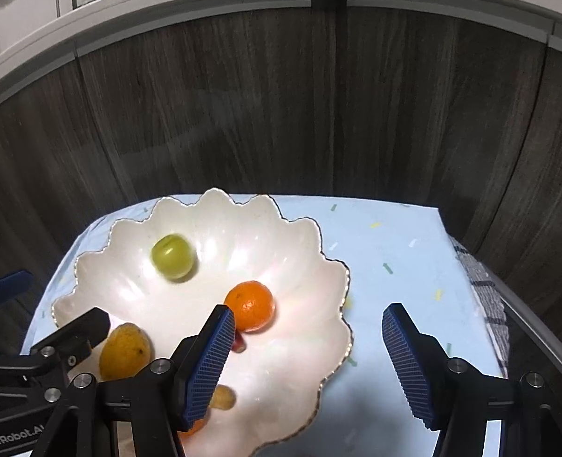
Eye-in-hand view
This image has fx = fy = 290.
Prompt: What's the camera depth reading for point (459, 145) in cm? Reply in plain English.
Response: About 30.8 cm from the camera.

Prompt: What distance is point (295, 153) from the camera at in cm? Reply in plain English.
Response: It's roughly 58.0 cm from the lens.

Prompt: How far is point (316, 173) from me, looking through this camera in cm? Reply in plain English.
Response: 63.8 cm or so.

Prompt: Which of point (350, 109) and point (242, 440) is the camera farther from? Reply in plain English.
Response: The farther one is point (350, 109).

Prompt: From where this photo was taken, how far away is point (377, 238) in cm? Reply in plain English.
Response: 33.1 cm or so.

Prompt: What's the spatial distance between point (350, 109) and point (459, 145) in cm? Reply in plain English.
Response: roughly 24.8 cm

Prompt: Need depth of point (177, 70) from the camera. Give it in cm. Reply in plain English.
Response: The camera is 38.2 cm from point (177, 70).

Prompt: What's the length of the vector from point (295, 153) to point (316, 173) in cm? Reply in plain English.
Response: ~8.4 cm

